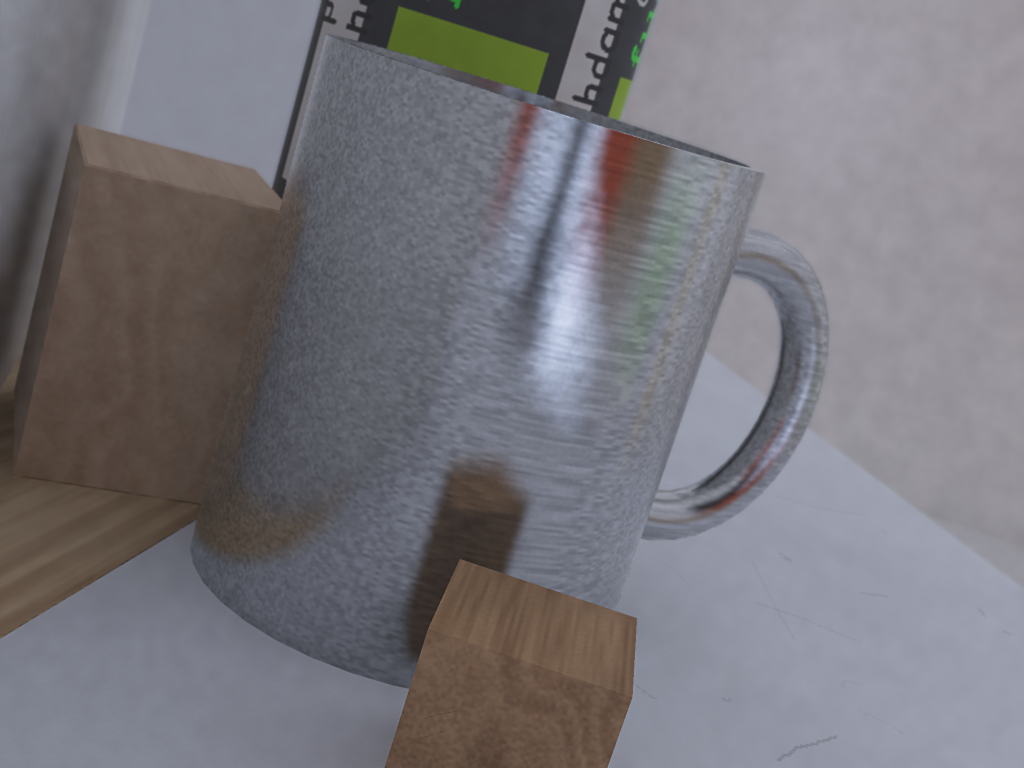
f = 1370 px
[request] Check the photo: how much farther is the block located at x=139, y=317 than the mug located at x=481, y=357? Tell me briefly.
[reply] It's 0.043 m deeper.
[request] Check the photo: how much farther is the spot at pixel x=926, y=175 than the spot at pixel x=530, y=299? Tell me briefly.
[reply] It's 2.889 m deeper.
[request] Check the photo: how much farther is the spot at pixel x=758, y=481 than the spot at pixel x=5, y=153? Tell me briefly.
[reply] It's 0.062 m deeper.
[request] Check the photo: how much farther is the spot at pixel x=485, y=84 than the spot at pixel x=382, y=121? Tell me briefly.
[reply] It's 0.062 m deeper.
